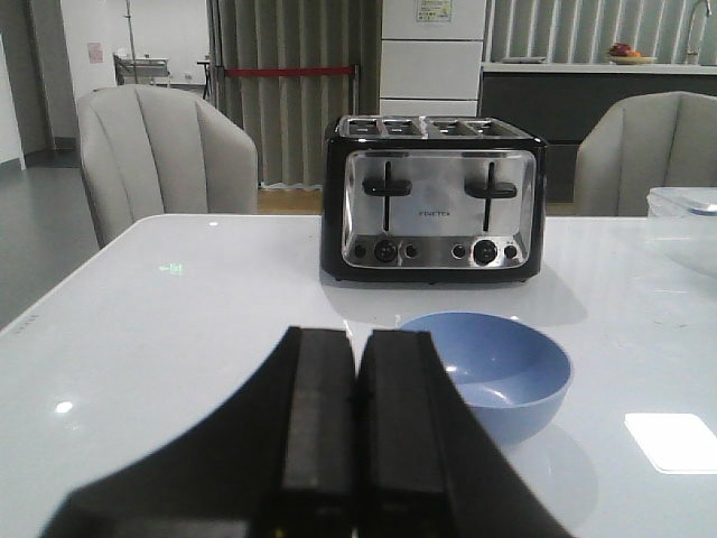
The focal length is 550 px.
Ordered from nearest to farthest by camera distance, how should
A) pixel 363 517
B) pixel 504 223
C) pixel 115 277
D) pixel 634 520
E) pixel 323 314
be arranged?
pixel 363 517, pixel 634 520, pixel 323 314, pixel 504 223, pixel 115 277

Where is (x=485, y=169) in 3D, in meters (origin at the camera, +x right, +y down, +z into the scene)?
(0.139, -0.084, 0.608)

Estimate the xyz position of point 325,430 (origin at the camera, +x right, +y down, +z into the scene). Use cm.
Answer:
(-0.5, 2.7, 8.2)

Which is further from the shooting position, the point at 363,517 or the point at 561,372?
the point at 561,372

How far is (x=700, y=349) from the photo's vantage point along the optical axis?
0.527 meters

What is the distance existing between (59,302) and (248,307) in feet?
0.682

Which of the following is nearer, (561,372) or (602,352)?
(561,372)

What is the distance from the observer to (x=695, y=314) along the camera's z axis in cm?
59.5

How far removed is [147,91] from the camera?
1.420 meters

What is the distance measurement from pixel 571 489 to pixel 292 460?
34.4 cm

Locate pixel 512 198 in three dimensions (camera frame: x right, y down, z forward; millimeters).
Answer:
(171, -53, 616)

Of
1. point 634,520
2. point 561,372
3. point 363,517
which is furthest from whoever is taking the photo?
point 561,372

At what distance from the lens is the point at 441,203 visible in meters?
0.623

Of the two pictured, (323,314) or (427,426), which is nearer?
(427,426)

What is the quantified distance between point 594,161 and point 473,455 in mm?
1604

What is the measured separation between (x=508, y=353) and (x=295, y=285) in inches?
11.34

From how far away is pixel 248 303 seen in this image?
2.012 ft

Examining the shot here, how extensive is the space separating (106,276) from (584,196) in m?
1.298

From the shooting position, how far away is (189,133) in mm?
1452

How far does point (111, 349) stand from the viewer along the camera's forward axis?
1.702 ft

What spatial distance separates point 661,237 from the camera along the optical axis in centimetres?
79.9

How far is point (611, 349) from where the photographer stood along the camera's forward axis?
0.526m

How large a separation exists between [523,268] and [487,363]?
0.692 feet
